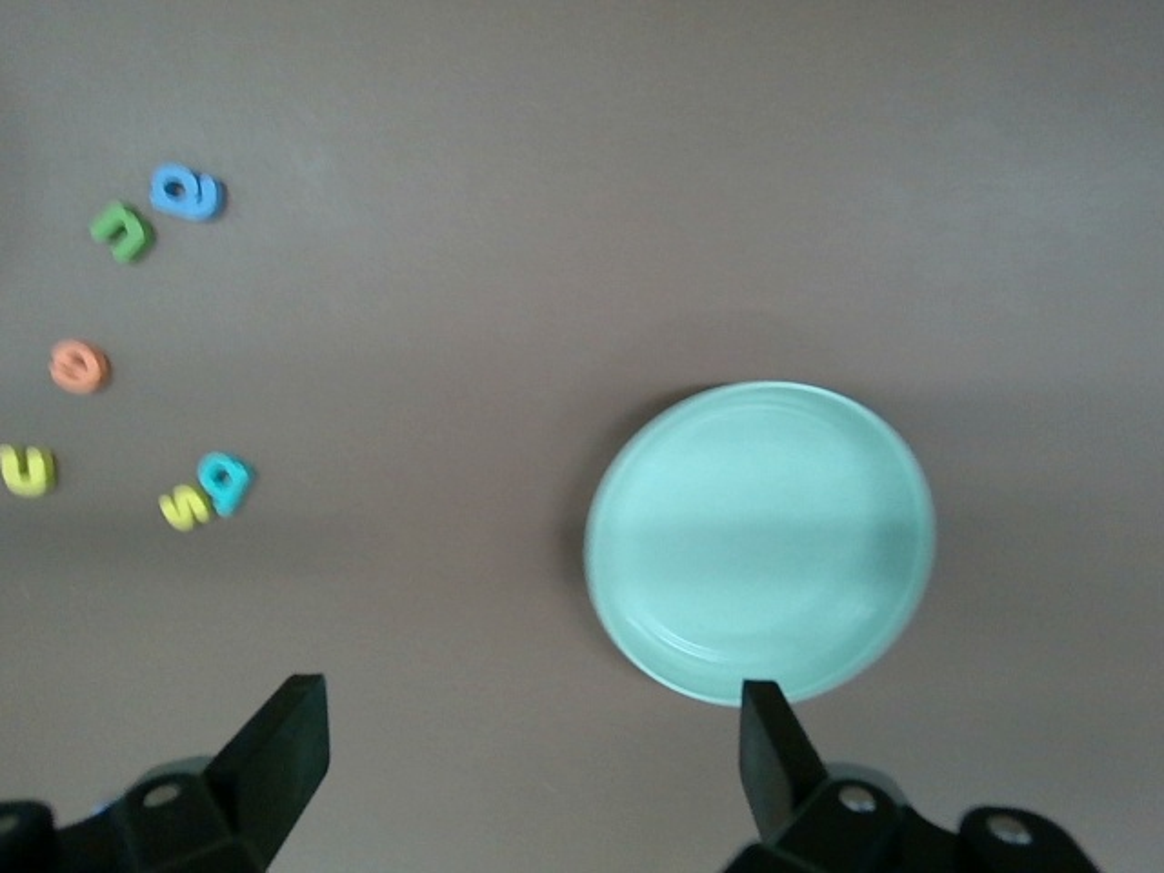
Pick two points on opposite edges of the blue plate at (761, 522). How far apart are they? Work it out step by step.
Physical size ≈ 20.0 cm
Opposite edges: (586, 543), (933, 543)
Size in pixels = 933 − 586 = 347 px
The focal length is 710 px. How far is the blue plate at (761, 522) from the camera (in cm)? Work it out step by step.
Depth = focal length × physical size / size in pixels = 710 × 20.0 / 347 = 40.9 cm
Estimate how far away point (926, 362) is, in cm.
40.7
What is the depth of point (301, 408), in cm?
40.3
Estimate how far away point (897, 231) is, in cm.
39.0
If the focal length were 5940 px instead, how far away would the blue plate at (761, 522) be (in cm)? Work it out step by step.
Depth = focal length × physical size / size in pixels = 5940 × 20.0 / 347 = 342.4 cm
